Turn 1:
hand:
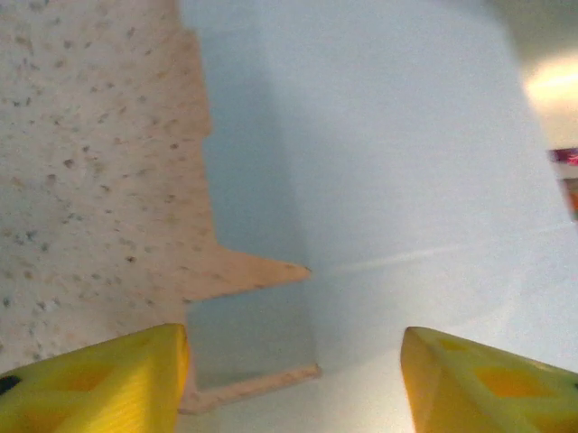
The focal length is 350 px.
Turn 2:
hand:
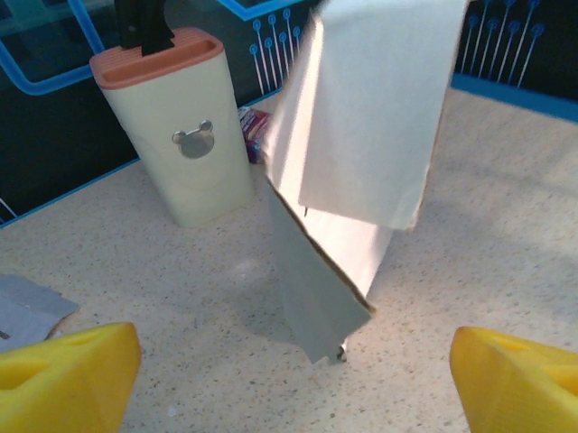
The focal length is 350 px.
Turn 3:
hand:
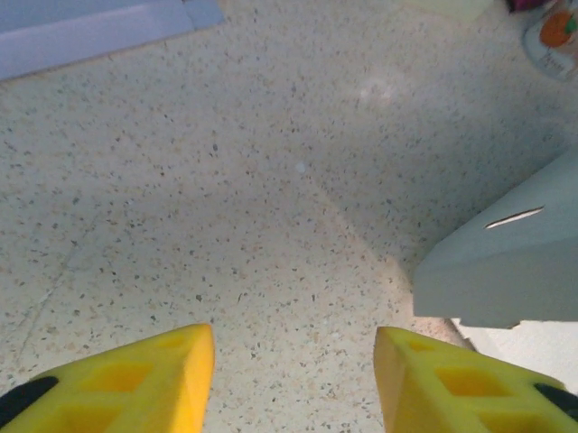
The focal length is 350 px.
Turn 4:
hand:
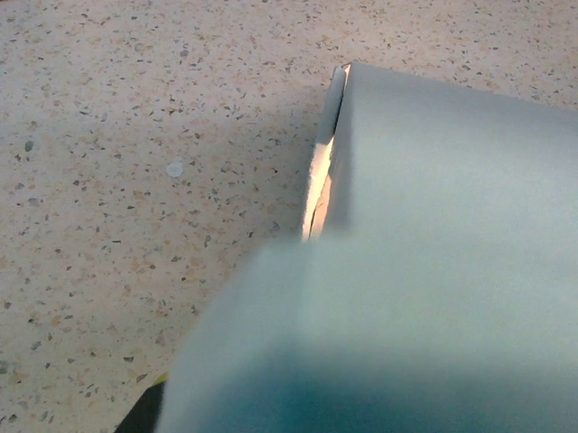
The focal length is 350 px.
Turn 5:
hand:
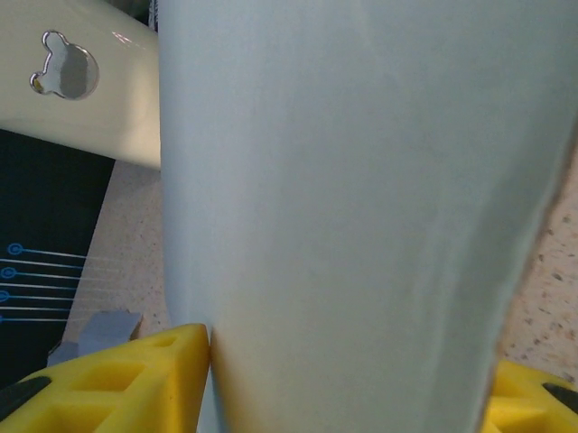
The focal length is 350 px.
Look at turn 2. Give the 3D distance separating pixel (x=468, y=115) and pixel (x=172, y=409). Approx. 578 millimeters
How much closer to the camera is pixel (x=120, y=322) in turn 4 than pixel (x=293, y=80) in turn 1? 49 millimeters
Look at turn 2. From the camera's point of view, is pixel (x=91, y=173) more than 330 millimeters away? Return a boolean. True
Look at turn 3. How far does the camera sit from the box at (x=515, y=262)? Approx. 152 millimeters
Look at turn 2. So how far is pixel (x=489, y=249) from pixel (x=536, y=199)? Approx. 106 millimeters
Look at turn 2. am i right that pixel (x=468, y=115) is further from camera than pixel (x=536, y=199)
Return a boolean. True
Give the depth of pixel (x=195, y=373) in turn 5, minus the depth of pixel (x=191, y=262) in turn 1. -58 millimeters
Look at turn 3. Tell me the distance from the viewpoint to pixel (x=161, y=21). Approx. 275 millimeters
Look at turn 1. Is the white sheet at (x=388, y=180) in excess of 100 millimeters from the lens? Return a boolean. True
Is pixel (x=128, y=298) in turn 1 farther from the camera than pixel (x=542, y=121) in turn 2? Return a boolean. False
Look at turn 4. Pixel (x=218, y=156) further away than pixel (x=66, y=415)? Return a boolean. True
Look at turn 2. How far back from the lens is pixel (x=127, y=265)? Approx. 435 millimeters
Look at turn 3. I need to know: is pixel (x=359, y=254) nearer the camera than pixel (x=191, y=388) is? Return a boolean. False
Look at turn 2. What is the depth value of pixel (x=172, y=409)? Approx. 304 millimeters
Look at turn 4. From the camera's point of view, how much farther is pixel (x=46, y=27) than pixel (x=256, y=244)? Approx. 42 millimeters
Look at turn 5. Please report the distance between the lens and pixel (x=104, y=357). Approx. 71 millimeters
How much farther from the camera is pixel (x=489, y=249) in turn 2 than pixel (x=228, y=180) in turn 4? 227 millimeters
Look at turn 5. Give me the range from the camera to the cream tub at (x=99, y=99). Approx. 285 millimeters
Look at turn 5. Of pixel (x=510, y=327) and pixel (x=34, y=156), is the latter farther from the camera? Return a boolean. True
